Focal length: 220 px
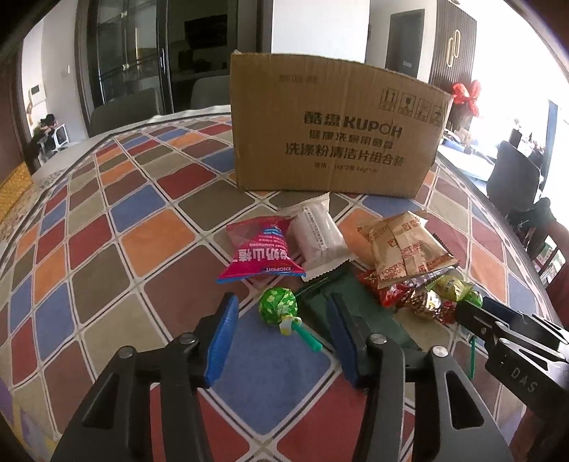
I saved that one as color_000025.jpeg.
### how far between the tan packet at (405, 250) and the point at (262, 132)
roughly 15.8 cm

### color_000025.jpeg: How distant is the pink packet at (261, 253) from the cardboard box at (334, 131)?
roughly 13.6 cm

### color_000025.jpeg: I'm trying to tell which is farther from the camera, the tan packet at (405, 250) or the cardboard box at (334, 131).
the cardboard box

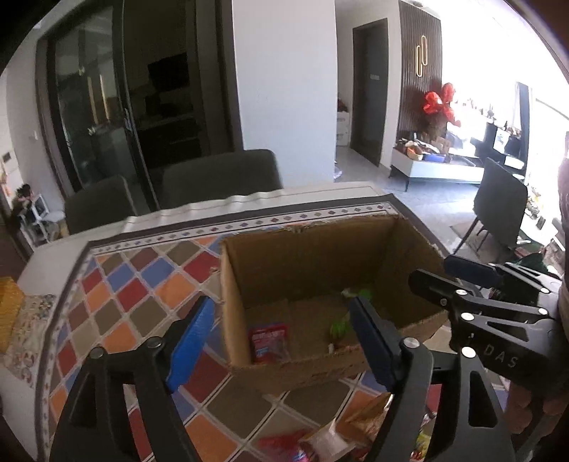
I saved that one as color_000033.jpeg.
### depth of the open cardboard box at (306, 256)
roughly 27.3 cm

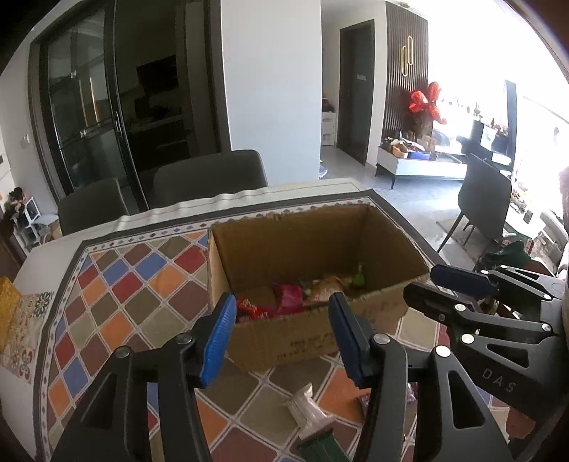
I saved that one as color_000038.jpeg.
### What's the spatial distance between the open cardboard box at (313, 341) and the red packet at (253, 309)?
roughly 11.2 cm

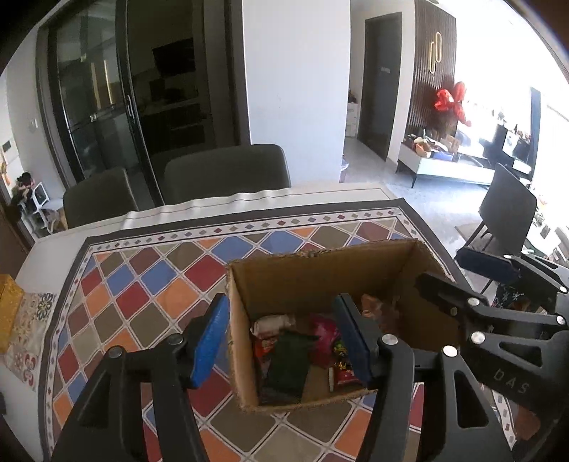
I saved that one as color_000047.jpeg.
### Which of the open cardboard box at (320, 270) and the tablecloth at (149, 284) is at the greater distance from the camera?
the tablecloth

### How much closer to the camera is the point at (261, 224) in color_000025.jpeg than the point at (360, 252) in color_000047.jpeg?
6.5 cm

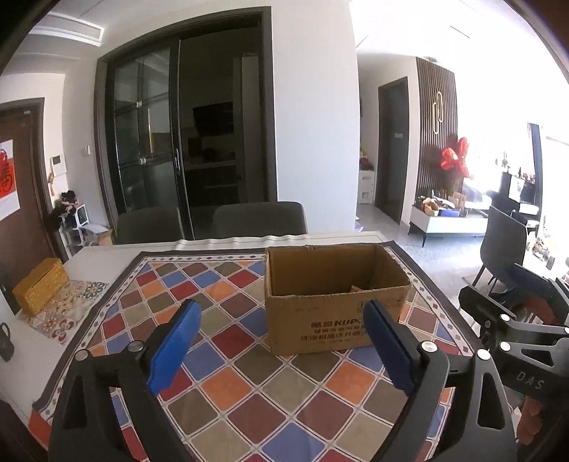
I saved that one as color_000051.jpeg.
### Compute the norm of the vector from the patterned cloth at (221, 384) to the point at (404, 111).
roughly 324.5 cm

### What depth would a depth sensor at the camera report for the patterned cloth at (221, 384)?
roughly 30.2 cm

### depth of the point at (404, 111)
roughly 219.1 cm

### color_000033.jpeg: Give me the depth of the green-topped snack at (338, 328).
roughly 28.3 cm

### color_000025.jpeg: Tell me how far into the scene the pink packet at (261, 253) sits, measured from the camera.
roughly 14.3 cm

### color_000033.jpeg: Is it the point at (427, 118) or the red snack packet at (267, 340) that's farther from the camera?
the point at (427, 118)

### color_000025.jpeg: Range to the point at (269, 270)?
roughly 14.1 cm

